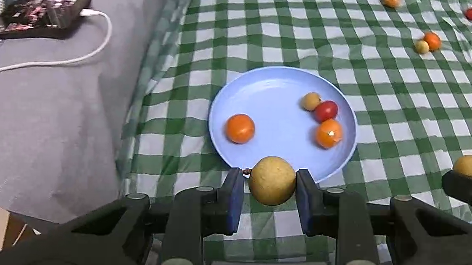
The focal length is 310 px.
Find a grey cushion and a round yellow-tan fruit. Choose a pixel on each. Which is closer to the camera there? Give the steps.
Grey cushion: at (69, 55), depth ≈ 29.7 cm
Round yellow-tan fruit: at (272, 180), depth ≈ 14.0 cm
Compare the depths: 14.0 < 29.7
Closer: round yellow-tan fruit
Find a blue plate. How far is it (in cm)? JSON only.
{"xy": [275, 89], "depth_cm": 47.0}
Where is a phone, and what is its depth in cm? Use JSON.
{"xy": [40, 16], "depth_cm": 30.4}
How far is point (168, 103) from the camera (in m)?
0.434
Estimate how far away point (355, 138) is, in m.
0.399
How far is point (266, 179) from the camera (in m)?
0.141
